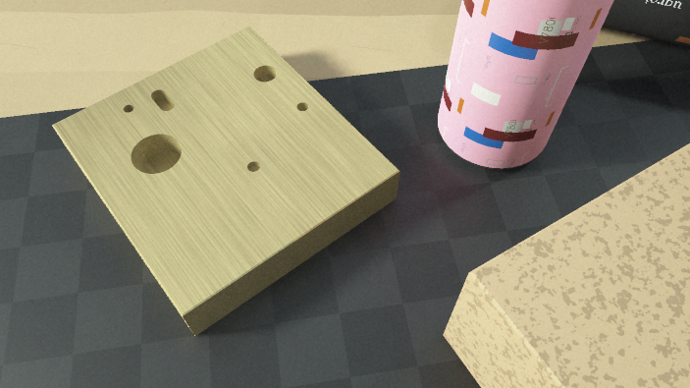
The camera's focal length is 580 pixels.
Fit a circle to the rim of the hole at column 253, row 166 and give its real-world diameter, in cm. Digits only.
0.5
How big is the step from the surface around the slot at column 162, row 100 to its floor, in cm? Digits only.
0.6
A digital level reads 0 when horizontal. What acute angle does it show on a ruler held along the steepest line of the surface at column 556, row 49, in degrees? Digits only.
90
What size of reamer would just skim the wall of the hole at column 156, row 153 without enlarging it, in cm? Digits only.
2.2
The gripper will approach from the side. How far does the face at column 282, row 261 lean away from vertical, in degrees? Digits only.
0
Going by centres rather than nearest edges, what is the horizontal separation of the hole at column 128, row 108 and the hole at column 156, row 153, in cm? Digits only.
3.1
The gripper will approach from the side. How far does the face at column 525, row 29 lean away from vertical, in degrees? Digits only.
0
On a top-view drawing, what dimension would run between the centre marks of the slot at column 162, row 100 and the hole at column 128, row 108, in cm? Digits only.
1.6
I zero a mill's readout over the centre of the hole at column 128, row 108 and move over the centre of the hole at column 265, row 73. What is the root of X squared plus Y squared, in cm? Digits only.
6.4
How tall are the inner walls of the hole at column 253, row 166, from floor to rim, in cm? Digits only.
0.3
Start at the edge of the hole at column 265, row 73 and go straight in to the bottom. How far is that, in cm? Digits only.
0.6
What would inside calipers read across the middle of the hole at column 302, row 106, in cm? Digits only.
0.5
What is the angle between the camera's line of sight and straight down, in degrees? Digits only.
34
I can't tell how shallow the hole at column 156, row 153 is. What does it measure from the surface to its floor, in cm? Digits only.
1.3
